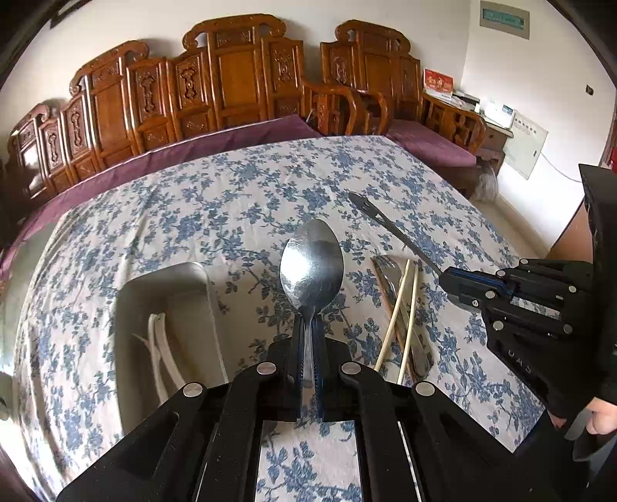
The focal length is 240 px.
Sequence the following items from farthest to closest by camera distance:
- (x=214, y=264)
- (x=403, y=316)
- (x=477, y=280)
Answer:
1. (x=214, y=264)
2. (x=403, y=316)
3. (x=477, y=280)

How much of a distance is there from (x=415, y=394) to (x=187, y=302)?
281 millimetres

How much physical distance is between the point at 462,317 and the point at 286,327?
0.23m

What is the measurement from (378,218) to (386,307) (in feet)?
0.56

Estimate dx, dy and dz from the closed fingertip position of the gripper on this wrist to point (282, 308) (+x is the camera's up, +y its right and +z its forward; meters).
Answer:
(-0.019, -0.031, 0.145)

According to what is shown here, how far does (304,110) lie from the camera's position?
3.449 feet

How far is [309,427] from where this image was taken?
0.621 feet

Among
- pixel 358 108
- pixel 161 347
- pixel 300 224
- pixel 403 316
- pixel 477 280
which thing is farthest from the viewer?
pixel 358 108

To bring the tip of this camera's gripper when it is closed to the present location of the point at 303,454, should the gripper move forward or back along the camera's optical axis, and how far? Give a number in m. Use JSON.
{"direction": "forward", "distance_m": 0.040}

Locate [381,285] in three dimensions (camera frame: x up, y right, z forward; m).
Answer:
(-0.029, 0.095, 0.298)

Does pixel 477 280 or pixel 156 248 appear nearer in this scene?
pixel 477 280

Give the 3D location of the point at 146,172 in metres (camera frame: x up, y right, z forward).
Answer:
(0.361, -0.648, 0.741)

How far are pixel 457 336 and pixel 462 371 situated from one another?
0.158 ft

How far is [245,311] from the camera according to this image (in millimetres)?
271

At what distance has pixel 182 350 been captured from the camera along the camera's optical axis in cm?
23.1

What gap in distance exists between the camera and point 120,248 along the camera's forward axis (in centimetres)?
33.0

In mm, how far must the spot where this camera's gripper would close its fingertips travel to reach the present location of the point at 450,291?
111

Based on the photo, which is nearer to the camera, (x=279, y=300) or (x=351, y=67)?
(x=279, y=300)

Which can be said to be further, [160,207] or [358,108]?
[358,108]

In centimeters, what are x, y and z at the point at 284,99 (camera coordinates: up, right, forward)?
(84.3, -12.5, 101.3)

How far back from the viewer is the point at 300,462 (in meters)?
0.17

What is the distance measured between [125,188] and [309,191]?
0.49 m

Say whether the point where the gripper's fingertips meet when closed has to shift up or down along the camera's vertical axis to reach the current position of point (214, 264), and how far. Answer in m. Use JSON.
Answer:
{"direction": "up", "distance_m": 0.033}

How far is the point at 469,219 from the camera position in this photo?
408 mm

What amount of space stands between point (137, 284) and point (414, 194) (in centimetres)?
50.8

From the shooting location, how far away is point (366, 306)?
28.0cm

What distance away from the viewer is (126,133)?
80.8 centimetres
